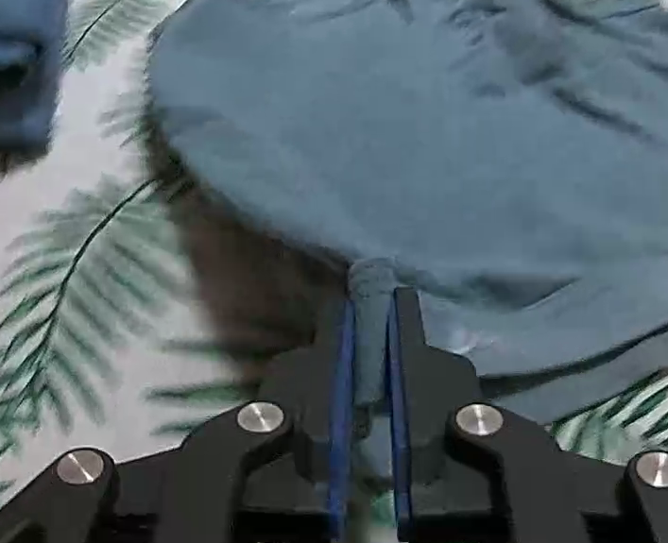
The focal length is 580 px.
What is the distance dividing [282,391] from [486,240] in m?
0.136

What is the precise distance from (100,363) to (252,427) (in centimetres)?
11.2

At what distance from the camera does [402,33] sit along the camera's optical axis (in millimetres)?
303

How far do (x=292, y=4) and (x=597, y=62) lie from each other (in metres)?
0.185

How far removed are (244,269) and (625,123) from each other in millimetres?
198

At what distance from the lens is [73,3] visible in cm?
33.8

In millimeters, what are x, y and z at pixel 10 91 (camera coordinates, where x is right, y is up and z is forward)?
(-143, 72, 218)

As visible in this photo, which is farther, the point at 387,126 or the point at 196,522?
the point at 387,126

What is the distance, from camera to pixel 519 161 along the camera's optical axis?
0.781 ft

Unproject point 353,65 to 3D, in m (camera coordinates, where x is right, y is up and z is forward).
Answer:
(0.009, 0.102, 0.277)

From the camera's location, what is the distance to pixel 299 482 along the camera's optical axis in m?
0.075

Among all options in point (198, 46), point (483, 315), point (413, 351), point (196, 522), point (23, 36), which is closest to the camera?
point (196, 522)

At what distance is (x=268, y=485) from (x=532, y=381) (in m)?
0.120

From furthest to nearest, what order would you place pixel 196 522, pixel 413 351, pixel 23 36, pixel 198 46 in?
pixel 198 46
pixel 23 36
pixel 413 351
pixel 196 522

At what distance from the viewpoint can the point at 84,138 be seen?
0.245 meters

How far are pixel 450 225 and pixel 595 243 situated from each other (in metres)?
0.058

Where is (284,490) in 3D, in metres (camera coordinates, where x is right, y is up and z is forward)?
(-0.007, -0.029, 0.074)

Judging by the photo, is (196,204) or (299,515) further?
(196,204)

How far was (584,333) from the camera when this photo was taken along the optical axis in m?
0.181

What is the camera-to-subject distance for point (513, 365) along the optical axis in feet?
0.563

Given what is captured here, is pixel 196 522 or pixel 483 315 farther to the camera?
pixel 483 315

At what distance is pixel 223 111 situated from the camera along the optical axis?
236 millimetres

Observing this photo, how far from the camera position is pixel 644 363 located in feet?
0.575
